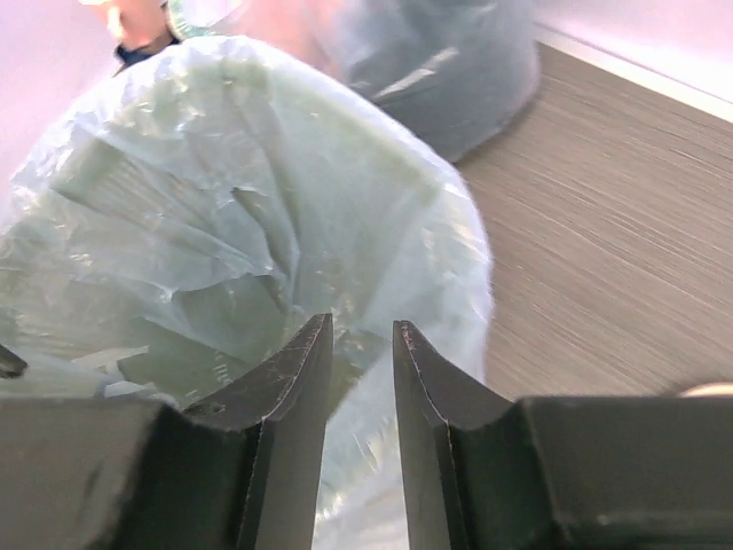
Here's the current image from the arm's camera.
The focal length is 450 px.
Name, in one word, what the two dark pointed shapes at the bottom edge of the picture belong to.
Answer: Gripper
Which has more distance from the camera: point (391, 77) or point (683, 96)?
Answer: point (683, 96)
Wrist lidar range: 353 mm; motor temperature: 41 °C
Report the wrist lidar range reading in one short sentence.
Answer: The wrist lidar range reads 353 mm.
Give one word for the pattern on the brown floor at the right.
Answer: Woodgrain
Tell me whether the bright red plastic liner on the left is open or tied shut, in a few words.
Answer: It's pale green, not red, and open.
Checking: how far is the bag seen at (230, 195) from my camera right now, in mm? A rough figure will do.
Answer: ~350 mm
